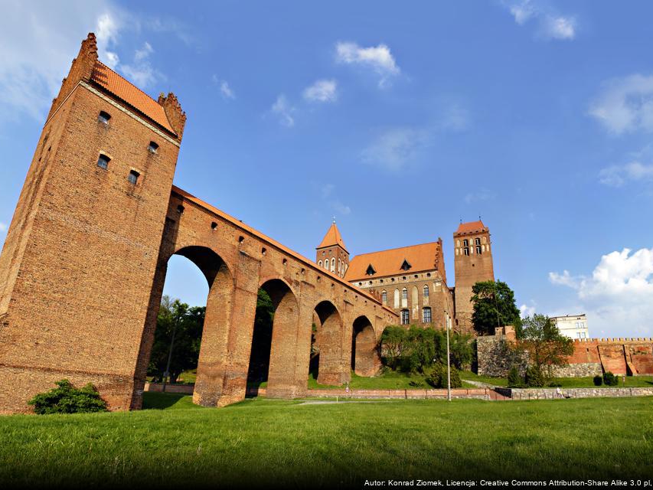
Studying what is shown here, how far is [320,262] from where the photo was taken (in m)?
67.5

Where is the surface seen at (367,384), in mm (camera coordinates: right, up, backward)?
(3883, -13282, -37721)

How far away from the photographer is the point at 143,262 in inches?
770

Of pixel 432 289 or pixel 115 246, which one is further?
pixel 432 289

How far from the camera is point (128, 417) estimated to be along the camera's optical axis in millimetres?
10785

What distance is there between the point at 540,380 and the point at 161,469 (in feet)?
111

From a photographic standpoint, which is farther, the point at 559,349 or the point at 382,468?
the point at 559,349

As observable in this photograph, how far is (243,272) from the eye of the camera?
26.4 m

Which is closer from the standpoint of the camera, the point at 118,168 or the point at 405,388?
the point at 118,168

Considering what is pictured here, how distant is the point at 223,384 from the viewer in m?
23.7

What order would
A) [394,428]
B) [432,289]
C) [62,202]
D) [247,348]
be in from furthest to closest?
[432,289]
[247,348]
[62,202]
[394,428]

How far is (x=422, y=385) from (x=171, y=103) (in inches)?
1217

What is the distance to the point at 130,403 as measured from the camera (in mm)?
17775

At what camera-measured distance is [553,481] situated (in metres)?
5.05

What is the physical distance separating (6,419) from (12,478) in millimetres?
5823

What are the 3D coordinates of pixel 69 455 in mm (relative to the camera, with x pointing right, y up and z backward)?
(-4012, -3301, -6322)

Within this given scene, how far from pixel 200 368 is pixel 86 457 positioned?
1943cm

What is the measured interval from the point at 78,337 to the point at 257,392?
18.0 meters

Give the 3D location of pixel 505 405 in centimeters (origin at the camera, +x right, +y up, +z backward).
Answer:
(767, -687, -1687)

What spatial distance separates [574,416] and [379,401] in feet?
47.1

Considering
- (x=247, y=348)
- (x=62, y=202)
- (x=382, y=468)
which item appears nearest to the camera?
(x=382, y=468)

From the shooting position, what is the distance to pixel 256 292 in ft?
88.8

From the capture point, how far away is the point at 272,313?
1587 inches
